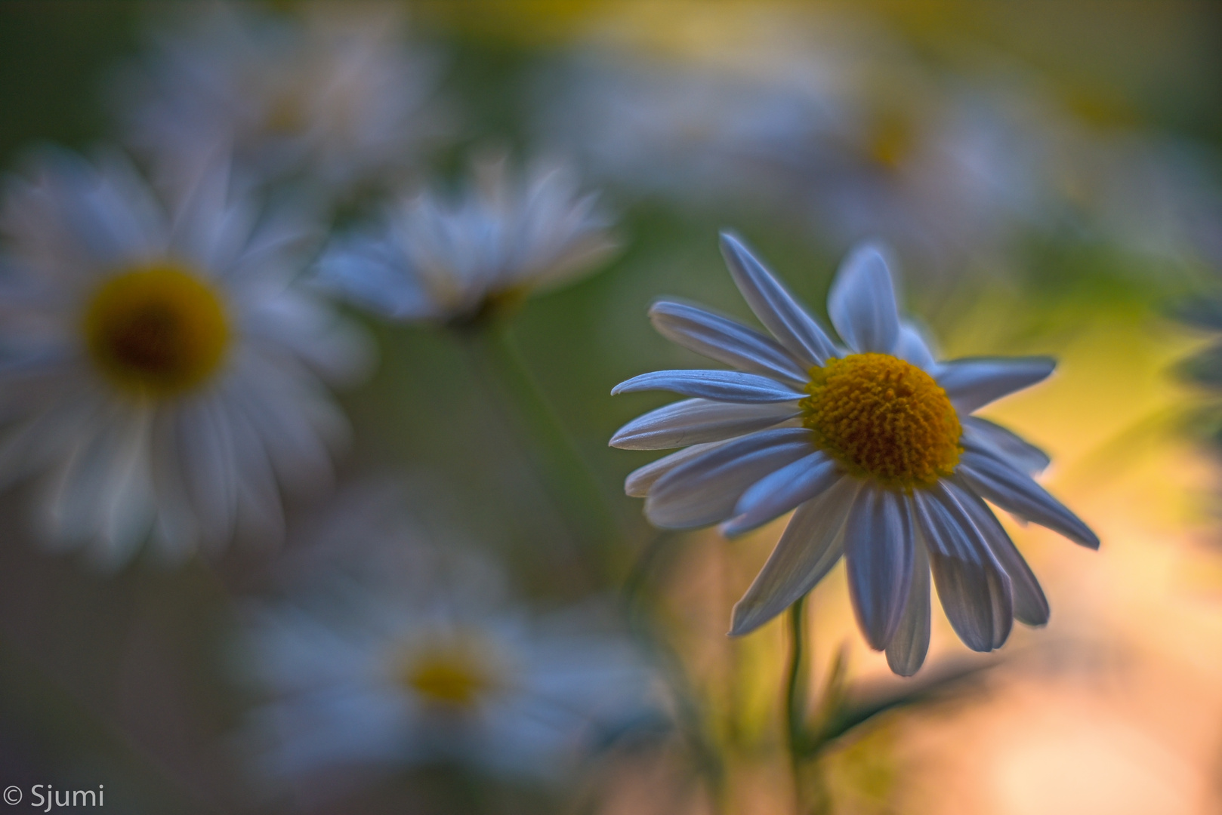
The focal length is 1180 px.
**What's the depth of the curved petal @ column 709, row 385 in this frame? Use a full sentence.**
The z-distance from the camera to the curved petal @ column 709, row 385 is 10.1 cm.

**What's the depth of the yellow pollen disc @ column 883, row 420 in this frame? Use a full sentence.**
The z-distance from the camera to the yellow pollen disc @ column 883, row 420 is 10.6 cm.

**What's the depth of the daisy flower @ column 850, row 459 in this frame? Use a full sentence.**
The z-distance from the camera to the daisy flower @ column 850, row 459 is 10.6 cm.

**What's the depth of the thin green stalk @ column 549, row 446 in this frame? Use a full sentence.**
The z-distance from the camera to the thin green stalk @ column 549, row 446 is 17.9 cm.

